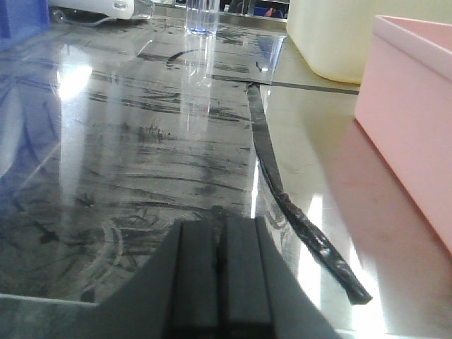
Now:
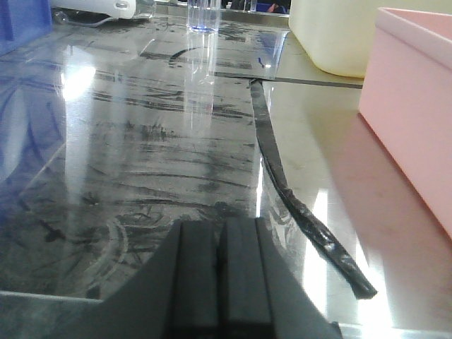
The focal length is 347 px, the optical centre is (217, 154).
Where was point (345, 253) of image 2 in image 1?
[340, 259]
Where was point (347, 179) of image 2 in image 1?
[343, 185]
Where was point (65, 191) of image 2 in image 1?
[60, 192]
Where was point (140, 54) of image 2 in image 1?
[138, 54]
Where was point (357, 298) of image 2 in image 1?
[352, 303]
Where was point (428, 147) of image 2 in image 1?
[423, 155]
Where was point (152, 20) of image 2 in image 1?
[151, 21]
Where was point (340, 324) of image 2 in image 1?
[335, 330]
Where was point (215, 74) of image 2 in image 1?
[213, 77]
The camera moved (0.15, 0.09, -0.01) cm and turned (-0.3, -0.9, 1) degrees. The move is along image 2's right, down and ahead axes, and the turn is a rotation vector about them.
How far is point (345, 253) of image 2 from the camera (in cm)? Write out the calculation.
Match in image 1: (340, 259)
Lens distortion: small
Without the rotation = (340, 259) rotated by (0.3, 0.9, -1) degrees = (348, 255)
Disparity in x = 348 - 345 = 3 px, too small to triangulate
Depth by eye ≈ 19.7 cm
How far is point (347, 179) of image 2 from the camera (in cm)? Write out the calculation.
Match in image 1: (343, 185)
Lens distortion: small
Without the rotation = (343, 185) rotated by (0.3, 0.9, -1) degrees = (350, 181)
Disparity in x = 350 - 347 = 3 px, too small to triangulate
Depth by eye ≈ 26.2 cm
